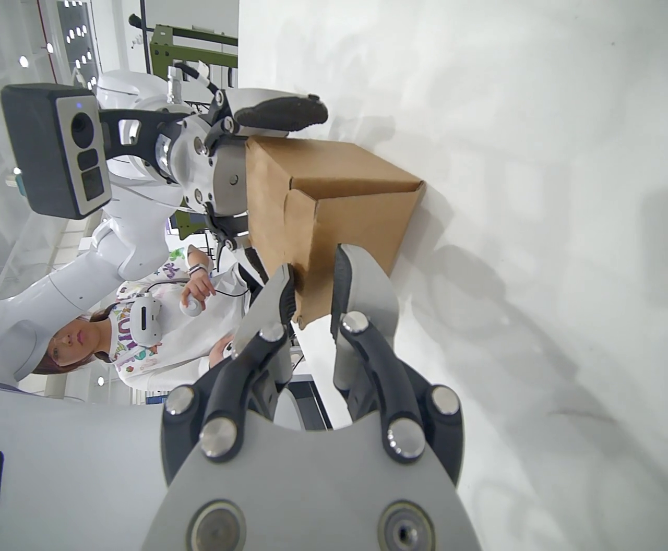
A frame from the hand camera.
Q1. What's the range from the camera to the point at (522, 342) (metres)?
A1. 0.102

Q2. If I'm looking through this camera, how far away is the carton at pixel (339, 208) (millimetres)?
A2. 110

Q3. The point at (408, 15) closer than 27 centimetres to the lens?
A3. yes

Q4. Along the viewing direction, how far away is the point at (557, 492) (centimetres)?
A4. 9.2

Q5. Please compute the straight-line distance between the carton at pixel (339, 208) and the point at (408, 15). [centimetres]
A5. 11.8

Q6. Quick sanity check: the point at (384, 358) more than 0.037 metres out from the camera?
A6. yes

